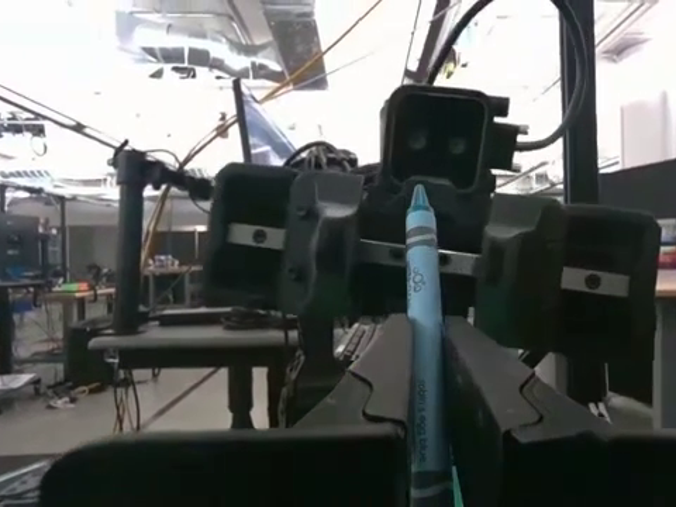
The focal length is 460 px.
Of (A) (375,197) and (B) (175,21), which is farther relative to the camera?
(B) (175,21)

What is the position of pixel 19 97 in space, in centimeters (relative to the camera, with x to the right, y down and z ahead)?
(-242.3, -118.9, 375.1)

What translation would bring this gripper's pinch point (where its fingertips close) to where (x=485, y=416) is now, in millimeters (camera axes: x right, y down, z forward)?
(-1, 3, -45)

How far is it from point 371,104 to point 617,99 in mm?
2000

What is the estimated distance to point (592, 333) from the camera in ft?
0.579

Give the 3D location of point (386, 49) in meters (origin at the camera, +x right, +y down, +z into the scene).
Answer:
(0.364, -1.504, 3.356)

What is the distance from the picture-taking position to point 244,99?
948 mm

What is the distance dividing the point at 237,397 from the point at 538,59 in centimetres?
336.9

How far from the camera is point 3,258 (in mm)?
3625

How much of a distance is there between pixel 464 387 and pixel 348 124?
12.594 feet

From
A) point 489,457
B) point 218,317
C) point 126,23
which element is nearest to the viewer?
point 489,457

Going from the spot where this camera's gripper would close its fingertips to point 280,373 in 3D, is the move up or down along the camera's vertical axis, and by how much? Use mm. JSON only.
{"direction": "down", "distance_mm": 218}

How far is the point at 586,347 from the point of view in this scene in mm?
172

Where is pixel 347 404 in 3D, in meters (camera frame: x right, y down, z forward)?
(0.001, 0.021, 0.064)

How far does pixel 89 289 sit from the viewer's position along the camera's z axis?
420.3 cm

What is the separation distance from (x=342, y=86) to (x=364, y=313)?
146.28 inches

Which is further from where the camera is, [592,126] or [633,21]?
[633,21]

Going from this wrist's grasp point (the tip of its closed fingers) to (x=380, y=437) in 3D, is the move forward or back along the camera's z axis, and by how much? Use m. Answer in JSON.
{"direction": "back", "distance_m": 0.072}

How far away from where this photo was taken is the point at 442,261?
18.4 centimetres

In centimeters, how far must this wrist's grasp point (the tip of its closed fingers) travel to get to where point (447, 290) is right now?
8.4

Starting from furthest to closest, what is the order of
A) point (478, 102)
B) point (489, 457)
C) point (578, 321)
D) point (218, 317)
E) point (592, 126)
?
point (218, 317)
point (592, 126)
point (478, 102)
point (578, 321)
point (489, 457)

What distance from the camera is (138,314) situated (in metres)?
1.024

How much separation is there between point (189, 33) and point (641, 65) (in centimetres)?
350.3

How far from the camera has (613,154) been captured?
3.530 metres

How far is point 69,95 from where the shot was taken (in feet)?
12.956

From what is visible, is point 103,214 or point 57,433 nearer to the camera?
point 57,433

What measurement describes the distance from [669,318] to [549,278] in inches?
95.11
